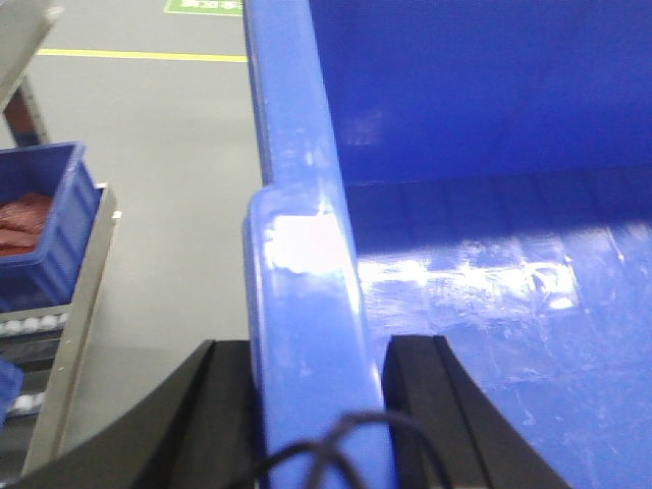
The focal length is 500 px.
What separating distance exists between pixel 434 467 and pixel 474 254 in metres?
0.242

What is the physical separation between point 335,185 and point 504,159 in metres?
0.245

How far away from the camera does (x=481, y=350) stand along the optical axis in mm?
269

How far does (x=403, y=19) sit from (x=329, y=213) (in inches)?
6.41

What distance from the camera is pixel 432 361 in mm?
99

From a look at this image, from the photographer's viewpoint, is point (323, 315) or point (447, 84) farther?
point (447, 84)

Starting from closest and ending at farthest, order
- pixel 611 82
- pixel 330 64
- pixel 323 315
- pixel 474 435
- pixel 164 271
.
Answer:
pixel 474 435 < pixel 323 315 < pixel 330 64 < pixel 611 82 < pixel 164 271

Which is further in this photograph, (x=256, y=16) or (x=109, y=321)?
(x=109, y=321)

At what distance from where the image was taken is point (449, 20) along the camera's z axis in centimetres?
23.5

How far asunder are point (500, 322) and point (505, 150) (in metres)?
0.106

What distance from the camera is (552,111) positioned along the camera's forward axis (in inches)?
11.63

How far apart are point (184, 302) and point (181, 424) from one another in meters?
1.125

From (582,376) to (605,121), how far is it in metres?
0.156

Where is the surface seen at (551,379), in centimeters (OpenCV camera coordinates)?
(13.3, 8.7, 28.5)

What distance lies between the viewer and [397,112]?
0.278 m

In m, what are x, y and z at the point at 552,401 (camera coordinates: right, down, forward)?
(0.128, 0.096, 0.272)

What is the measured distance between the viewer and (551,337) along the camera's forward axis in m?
0.289

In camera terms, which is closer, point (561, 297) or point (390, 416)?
point (390, 416)

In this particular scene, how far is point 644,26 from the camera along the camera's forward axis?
9.72 inches

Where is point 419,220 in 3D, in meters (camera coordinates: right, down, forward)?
(0.067, -0.001, 0.321)

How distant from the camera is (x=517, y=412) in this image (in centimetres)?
26.3

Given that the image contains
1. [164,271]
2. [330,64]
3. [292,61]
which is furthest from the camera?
[164,271]

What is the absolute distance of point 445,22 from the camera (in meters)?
0.235
